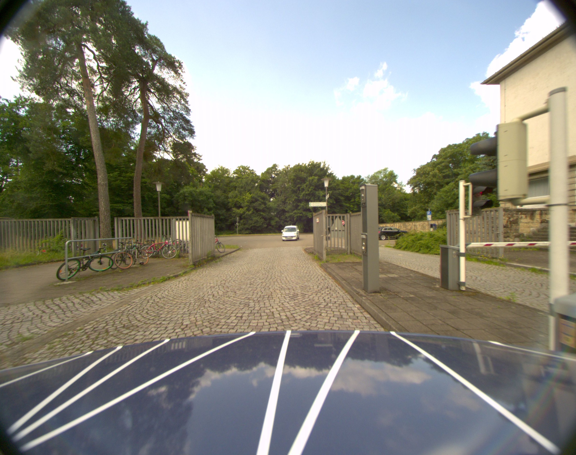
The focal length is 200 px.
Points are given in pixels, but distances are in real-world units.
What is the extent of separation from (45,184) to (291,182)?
45.0 meters

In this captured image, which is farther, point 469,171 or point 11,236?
point 469,171

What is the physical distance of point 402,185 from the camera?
68029mm

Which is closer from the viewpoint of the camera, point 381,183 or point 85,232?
point 85,232

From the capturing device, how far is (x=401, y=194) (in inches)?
2576

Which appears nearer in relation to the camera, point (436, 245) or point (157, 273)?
point (157, 273)

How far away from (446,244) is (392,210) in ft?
222

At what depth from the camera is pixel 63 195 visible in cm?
2929

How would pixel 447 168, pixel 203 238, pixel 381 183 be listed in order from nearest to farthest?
pixel 203 238 < pixel 447 168 < pixel 381 183

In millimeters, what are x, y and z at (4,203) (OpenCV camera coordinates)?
(-40015, -3707, 28426)

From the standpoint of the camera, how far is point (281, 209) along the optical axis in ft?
179

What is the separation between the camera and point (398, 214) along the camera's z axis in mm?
66354

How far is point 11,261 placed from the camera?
8207 mm

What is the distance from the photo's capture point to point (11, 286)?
227 inches

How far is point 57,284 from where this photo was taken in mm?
5680

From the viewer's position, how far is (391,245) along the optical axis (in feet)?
54.8

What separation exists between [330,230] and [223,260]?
19.9 feet

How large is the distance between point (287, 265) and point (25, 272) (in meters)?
9.84

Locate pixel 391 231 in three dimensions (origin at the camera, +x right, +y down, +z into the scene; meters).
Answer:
(12.08, 0.20, 23.84)

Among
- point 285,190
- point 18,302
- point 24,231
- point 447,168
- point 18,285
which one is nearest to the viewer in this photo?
point 18,302

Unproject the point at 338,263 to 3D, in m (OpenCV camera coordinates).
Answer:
(2.02, 1.39, 8.27)

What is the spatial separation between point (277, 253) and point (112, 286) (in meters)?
8.96

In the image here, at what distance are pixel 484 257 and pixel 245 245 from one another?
17.3 meters
